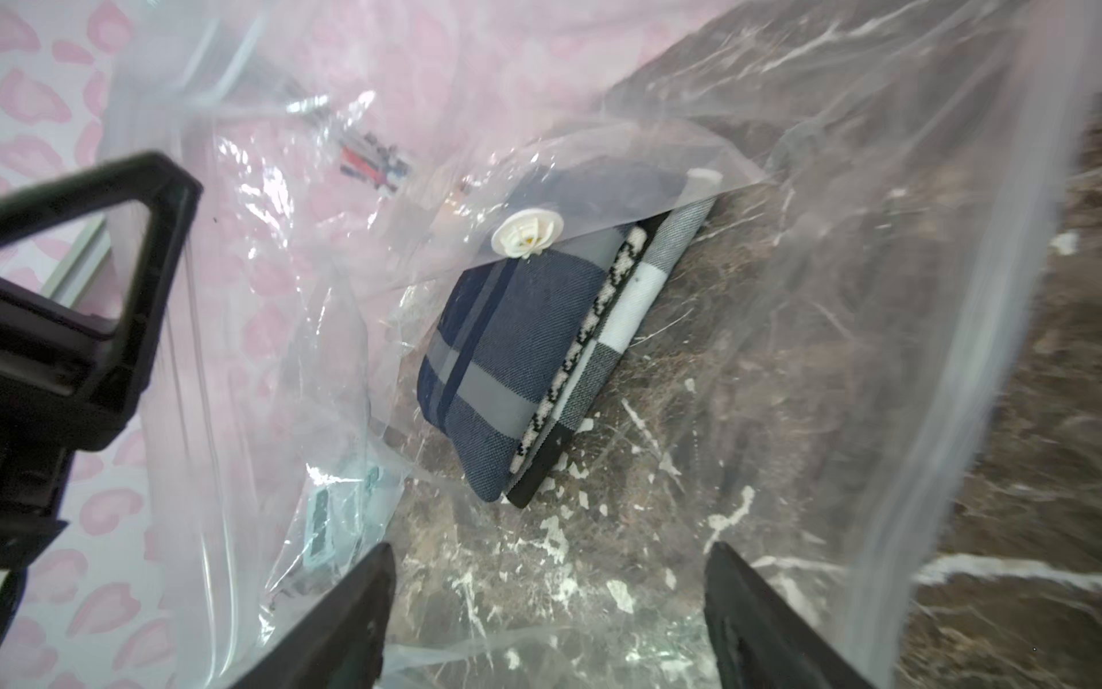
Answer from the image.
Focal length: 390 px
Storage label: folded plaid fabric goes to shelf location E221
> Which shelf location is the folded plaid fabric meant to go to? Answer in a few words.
E221
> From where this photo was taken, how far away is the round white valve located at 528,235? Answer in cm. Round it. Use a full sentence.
The distance between the lens and the round white valve located at 528,235 is 29 centimetres.
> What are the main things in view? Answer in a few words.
clear plastic bag, folded plaid fabric, round white disc, pink-spotted material, black gripper
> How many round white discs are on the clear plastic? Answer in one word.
One
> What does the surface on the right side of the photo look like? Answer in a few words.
brown marble-look surface with white veins
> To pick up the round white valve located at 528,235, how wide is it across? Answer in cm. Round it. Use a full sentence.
The true width of the round white valve located at 528,235 is 3 centimetres.
